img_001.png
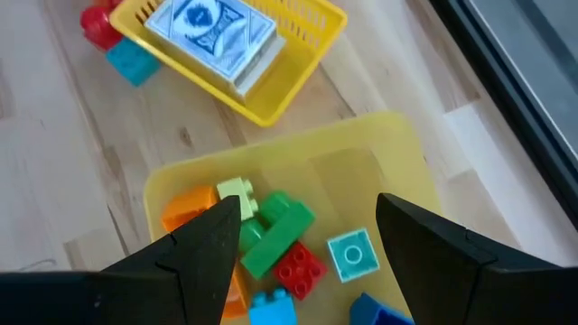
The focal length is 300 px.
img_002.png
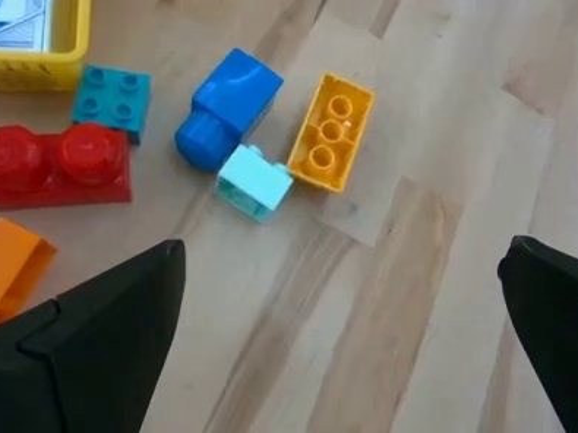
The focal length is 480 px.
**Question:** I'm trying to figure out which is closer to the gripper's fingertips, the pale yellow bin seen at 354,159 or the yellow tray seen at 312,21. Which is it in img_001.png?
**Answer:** the pale yellow bin

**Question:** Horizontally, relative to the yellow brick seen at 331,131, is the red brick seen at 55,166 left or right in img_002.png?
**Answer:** left

